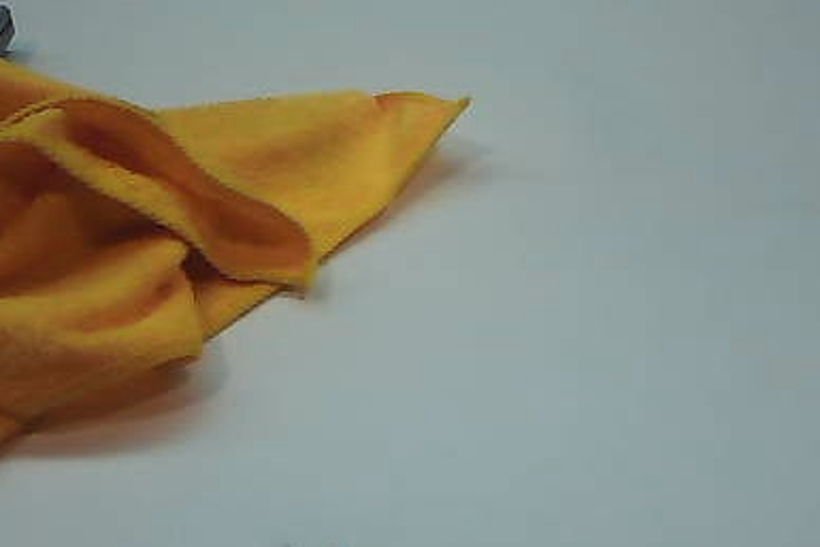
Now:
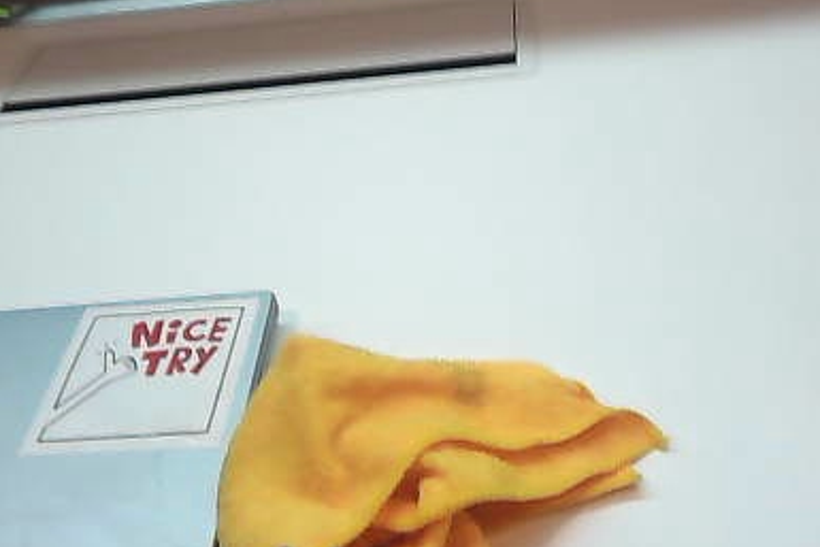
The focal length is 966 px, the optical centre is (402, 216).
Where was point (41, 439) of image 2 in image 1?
out of view
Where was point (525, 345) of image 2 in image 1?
[281, 81]
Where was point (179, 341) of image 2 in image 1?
out of view
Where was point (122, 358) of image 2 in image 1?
out of view
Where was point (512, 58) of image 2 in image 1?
out of view
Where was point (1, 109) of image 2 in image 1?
out of view
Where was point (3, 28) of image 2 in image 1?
out of view
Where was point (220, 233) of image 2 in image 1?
out of view
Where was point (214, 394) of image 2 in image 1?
out of view
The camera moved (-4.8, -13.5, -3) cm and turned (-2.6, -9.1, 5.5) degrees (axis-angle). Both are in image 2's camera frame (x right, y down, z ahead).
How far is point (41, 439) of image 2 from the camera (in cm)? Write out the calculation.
Match in image 1: out of view, so can't triangulate
Estimated depth ≈ 42.2 cm
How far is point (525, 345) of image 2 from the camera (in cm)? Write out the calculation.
Match in image 1: (281, 81)
Lens distortion: small
With the camera's turn undone = (281, 81) rotated by (2.6, 9.1, -5.5) degrees = (420, 42)
Parallax in y = 42 - 345 = -303 px
Pixels from centre = 42 - 216 = -174 px
Depth = (focal length * move down - pixels from centre * move ahead) / parallax = (966 * (-13.5) - (-174) * (-3)) / (-303) = (-13041 - 522) / (-303) = -13563 / (-303) = 44.8 cm
